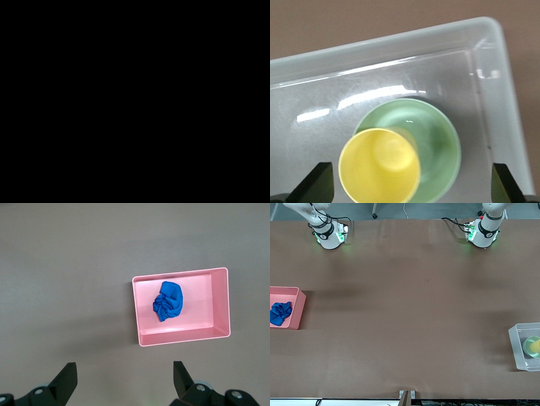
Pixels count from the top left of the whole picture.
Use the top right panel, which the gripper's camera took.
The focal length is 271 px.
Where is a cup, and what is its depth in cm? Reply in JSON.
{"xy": [378, 169], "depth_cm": 31.6}
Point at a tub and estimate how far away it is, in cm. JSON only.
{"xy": [498, 47], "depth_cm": 24.5}
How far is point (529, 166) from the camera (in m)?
0.336
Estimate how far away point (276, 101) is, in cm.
34.1
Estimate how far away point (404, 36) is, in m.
0.242
